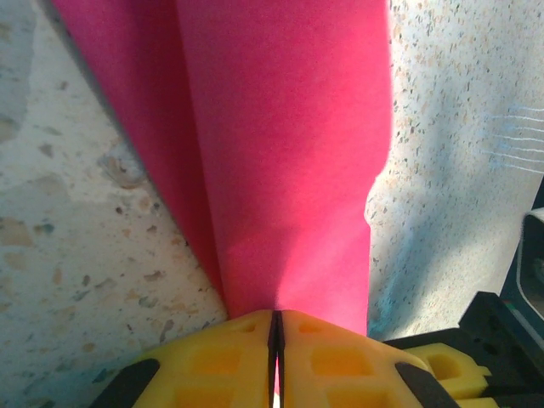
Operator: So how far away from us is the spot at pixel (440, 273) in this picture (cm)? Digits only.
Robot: 22.4
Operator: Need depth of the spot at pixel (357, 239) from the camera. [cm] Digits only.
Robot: 11.3
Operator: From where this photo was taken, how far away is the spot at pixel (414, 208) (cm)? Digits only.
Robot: 15.4
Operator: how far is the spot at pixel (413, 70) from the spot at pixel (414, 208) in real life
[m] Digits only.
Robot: 0.064
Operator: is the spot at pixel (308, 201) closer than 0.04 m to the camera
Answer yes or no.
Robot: no
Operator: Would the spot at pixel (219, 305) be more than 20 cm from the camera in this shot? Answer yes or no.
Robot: no
